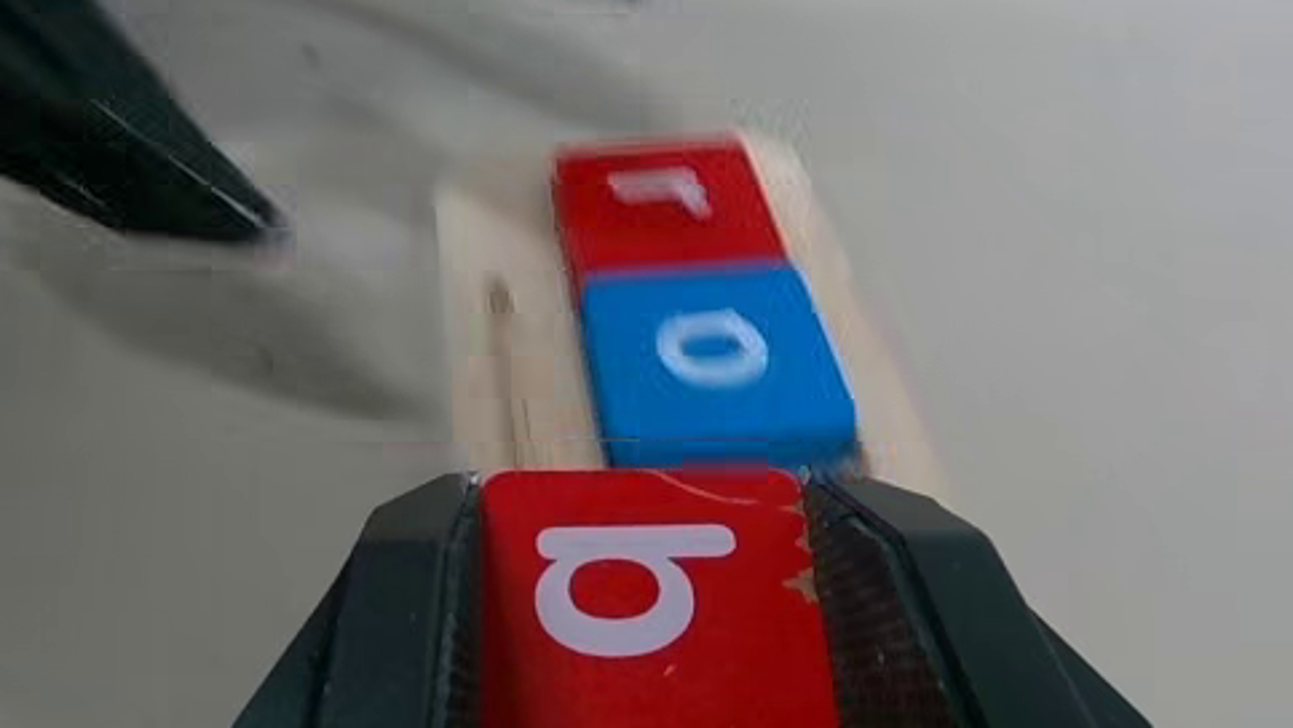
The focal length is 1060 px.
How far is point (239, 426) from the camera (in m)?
0.14
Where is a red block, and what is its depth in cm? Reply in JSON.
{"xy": [657, 678], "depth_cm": 8.8}
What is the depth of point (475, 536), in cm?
9.3
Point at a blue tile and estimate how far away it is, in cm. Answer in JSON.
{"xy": [710, 365], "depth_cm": 13.5}
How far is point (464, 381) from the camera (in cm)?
14.3
